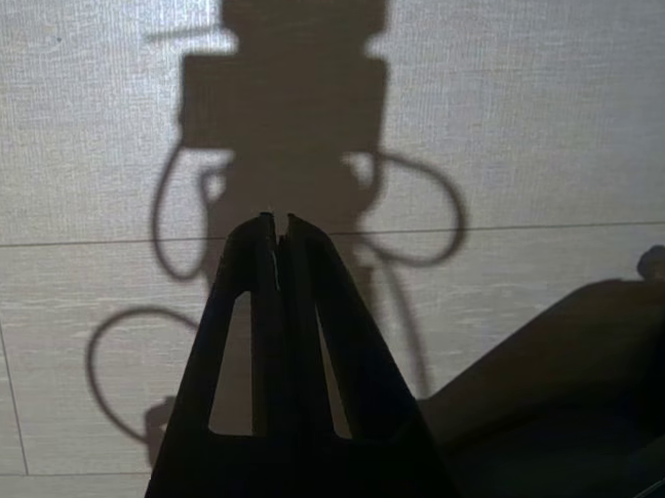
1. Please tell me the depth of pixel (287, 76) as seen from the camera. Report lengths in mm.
The scene depth at pixel (287, 76) is 420 millimeters.
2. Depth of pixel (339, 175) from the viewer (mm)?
Pixel (339, 175) has a depth from the camera of 446 millimeters.
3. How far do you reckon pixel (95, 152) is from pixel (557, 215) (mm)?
Going straight from pixel (95, 152) to pixel (557, 215) covers 310 millimeters.
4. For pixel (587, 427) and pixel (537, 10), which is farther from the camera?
From the camera's viewpoint, the farther of pixel (587, 427) and pixel (537, 10) is pixel (587, 427).
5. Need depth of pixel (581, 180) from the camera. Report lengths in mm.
The range from the camera to pixel (581, 180) is 472 millimeters.
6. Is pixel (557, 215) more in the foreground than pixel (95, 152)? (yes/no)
no
